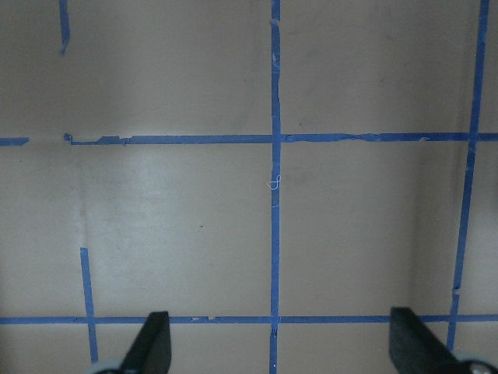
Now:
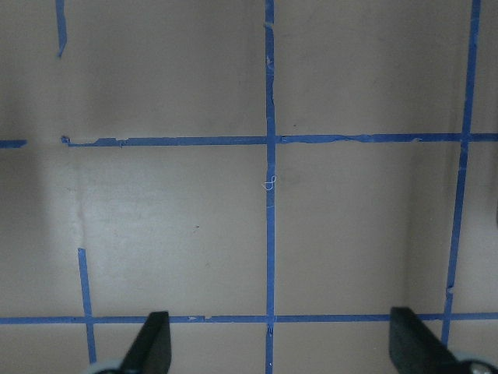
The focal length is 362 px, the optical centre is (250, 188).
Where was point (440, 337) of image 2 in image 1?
[444, 339]
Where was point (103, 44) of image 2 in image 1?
[106, 40]
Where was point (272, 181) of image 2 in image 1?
[277, 181]
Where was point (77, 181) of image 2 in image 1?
[79, 180]
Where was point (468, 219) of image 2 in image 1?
[474, 219]
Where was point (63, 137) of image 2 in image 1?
[66, 135]
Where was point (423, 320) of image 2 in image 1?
[428, 321]
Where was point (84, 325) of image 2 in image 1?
[86, 325]
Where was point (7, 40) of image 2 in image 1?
[9, 37]
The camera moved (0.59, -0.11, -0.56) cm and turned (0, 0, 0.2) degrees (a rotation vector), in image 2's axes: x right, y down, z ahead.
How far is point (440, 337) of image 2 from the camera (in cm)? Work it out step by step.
Match in image 1: (444, 339)
Lens distortion: small
With the camera's turn undone = (444, 339) rotated by (0, 0, -0.2) degrees = (445, 338)
Disparity in x = 445 - 440 = 5 px, too small to triangulate
Depth ≈ 51.0 cm
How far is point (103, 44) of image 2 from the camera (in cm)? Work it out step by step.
Match in image 1: (106, 40)
Lens distortion: small
With the camera's turn undone = (106, 40) rotated by (0, 0, -0.2) degrees = (105, 41)
Disparity in y = 41 - 44 = -3 px, too small to triangulate
Depth ≈ 42.5 cm
